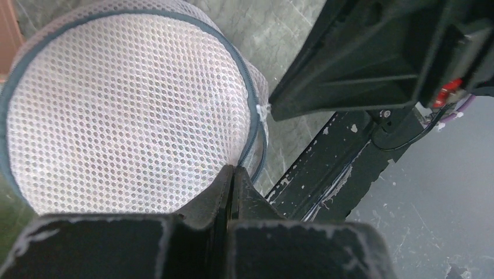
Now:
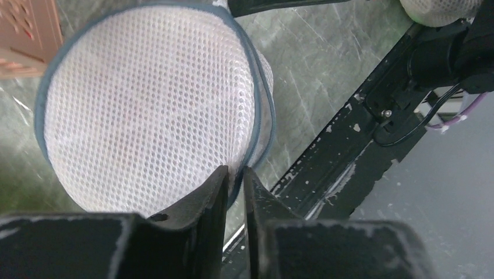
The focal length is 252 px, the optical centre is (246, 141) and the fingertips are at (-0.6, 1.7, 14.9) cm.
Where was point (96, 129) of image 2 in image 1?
[73, 154]
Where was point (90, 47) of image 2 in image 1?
[50, 64]
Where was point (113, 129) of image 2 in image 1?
[93, 152]
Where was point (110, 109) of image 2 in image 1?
[84, 130]
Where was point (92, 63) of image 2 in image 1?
[55, 81]
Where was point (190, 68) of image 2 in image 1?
[171, 79]
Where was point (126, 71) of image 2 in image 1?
[97, 86]
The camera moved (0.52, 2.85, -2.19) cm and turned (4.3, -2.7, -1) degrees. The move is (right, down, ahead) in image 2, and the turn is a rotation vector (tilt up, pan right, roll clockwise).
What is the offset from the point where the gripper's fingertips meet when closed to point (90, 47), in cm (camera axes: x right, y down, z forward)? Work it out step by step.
Match in image 1: (50, 64)
Lens distortion: small
With the camera's turn undone = (50, 64) rotated by (-4.3, 2.7, 1) degrees = (73, 83)
Shift in y = 83 - 47 = 36 px
Pixels from centre = 83 - 141 = -58 px
Depth = (focal length * move down - pixels from centre * move ahead) / shift = (252 * 2.85 - (-58) * (-2.19)) / 36 = (718.2 - 127.02) / 36 = 591.18 / 36 = 16.4 cm
Right of the camera: about -10.3 cm
Down from the camera: about -6.2 cm
Offset = (right, down, depth) - fingertips = (-10.3, -6.2, 16.4) - (-0.6, 1.7, 14.9) = (-9.7, -7.9, 1.5) cm
Between the fingers? no
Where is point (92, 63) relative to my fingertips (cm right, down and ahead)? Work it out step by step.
Match in image 1: (55, 81)
Lens distortion: small
With the camera's turn undone = (55, 81) rotated by (-4.3, 2.7, 1) degrees = (77, 99)
Shift in y = 99 - 63 = 36 px
Pixels from centre = 99 - 141 = -42 px
Depth = (focal length * move down - pixels from centre * move ahead) / shift = (252 * 2.85 - (-42) * (-2.19)) / 36 = (718.2 - 91.98) / 36 = 626.22 / 36 = 17.4 cm
Right of the camera: about -10.8 cm
Down from the camera: about -5.5 cm
Offset = (right, down, depth) - fingertips = (-10.8, -5.5, 17.4) - (-0.6, 1.7, 14.9) = (-10.2, -7.2, 2.5) cm
Between the fingers? no
